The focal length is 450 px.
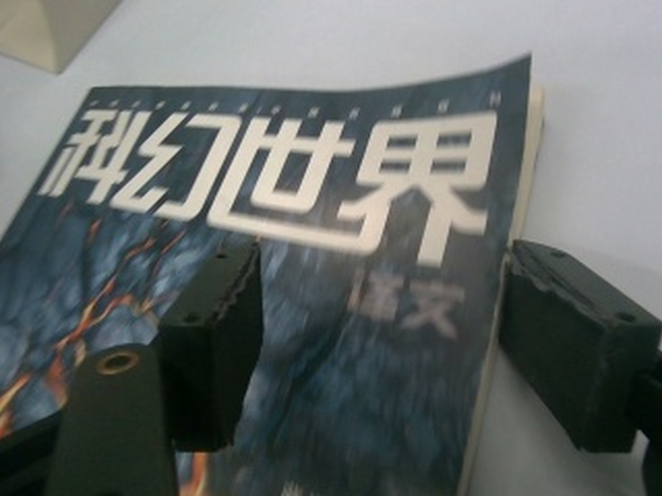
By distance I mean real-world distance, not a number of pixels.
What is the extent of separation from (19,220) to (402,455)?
6.96 inches

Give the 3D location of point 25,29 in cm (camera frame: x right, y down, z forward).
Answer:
(-17.3, -12.4, 25.9)

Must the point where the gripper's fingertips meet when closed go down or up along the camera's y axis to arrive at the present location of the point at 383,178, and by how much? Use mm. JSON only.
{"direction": "up", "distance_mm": 27}

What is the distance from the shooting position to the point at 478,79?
0.132 metres

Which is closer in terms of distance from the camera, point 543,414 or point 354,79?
point 543,414

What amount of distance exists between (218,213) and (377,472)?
0.297 feet

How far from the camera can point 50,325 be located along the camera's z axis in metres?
0.152

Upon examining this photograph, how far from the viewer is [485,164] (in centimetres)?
11.9

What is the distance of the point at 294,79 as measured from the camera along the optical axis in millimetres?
166

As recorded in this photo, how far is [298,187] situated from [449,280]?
0.184 ft

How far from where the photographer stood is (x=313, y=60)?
16.7 cm

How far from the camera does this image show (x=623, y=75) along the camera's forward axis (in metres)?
0.122

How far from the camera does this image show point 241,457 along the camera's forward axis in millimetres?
105

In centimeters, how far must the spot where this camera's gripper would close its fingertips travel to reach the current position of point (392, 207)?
2.3

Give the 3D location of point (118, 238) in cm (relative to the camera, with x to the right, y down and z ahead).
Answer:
(-7.3, -0.3, 15.7)

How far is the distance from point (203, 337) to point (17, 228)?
0.525 feet

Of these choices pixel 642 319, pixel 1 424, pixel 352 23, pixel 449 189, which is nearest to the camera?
pixel 642 319

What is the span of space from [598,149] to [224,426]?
0.368 feet

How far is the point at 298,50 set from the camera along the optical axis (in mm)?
172

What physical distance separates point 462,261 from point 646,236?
4.3 cm

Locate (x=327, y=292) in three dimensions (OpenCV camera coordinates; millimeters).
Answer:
(-1, 12, 122)

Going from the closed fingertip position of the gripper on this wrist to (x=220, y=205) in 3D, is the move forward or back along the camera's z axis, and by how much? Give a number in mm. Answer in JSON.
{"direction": "forward", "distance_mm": 36}

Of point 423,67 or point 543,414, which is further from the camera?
point 423,67

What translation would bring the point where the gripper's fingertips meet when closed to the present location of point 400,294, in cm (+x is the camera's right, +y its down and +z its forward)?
(0.5, 0.5, 0.3)

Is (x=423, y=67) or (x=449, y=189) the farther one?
(x=423, y=67)

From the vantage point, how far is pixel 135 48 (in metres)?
0.213

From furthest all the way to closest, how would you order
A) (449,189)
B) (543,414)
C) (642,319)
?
(449,189)
(543,414)
(642,319)
